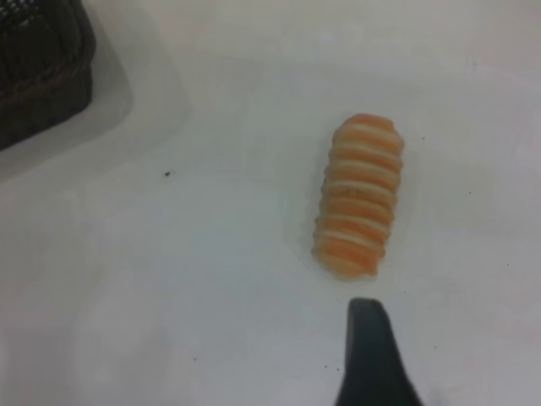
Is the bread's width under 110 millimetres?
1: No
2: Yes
2
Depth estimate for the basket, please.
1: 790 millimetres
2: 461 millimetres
2
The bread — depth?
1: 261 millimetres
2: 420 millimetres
2
